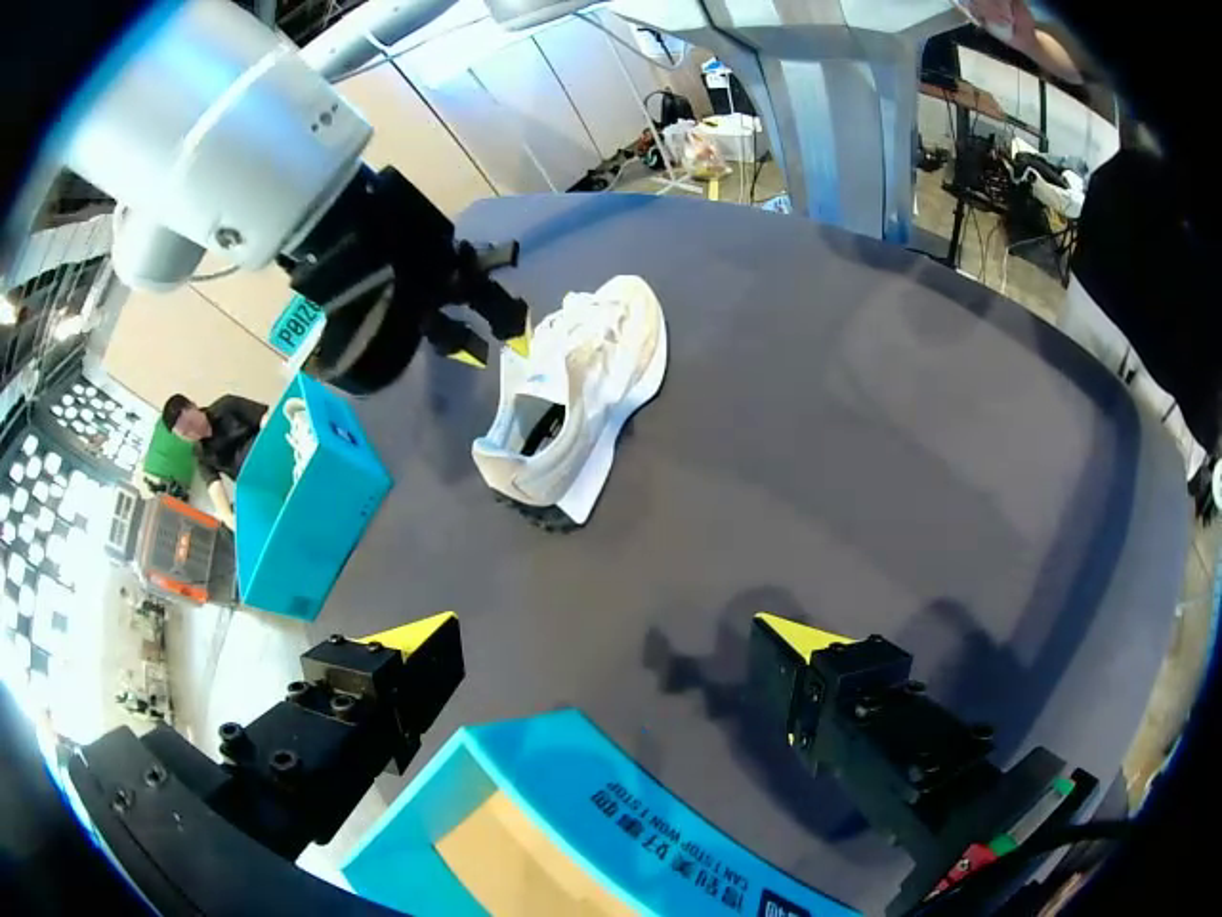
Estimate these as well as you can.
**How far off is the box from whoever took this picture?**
174mm.

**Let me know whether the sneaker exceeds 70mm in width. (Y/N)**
Y.

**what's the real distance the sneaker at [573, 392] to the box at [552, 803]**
301mm.

